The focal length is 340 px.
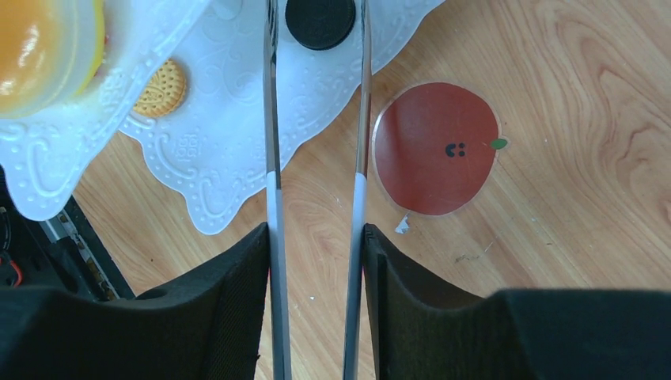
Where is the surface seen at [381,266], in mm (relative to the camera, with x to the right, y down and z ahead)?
(14, 23, 99)

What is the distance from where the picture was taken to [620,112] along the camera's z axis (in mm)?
195

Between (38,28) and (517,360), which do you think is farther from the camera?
(38,28)

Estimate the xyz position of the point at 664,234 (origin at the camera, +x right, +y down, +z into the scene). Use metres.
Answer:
(0.191, 0.027, 0.195)

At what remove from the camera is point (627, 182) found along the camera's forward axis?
0.197m

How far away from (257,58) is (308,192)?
10.4cm

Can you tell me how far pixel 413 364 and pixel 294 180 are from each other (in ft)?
0.634

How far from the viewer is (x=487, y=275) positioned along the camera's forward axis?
22.1 centimetres

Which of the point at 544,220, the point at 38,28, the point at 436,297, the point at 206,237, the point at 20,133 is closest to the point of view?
the point at 436,297

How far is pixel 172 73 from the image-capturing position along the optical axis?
0.822 ft

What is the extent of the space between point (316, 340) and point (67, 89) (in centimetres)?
21.8

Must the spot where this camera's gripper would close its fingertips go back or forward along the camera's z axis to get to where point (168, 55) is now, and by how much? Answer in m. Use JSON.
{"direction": "back", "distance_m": 0.039}

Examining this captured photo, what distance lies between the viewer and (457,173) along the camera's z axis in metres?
0.220

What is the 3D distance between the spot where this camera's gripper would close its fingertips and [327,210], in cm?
9.5

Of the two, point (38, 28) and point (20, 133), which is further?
point (20, 133)

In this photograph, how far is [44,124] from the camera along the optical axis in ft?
0.436

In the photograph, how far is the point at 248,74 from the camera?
248mm

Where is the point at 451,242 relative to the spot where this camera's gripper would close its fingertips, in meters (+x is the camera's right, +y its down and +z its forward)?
(0.085, 0.017, 0.076)

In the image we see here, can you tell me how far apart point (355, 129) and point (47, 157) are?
6.53 inches

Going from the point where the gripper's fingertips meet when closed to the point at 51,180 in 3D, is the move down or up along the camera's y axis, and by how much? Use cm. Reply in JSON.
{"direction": "up", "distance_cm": 2.2}

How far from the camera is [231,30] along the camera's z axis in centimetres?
24.8

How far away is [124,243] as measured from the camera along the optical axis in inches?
11.51

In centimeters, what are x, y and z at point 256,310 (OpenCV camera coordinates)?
(-2.6, 4.3, 11.8)

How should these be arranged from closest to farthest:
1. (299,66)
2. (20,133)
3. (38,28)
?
1. (38,28)
2. (20,133)
3. (299,66)

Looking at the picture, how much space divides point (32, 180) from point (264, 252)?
0.301 ft

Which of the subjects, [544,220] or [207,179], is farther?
[207,179]

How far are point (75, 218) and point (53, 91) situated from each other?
274mm
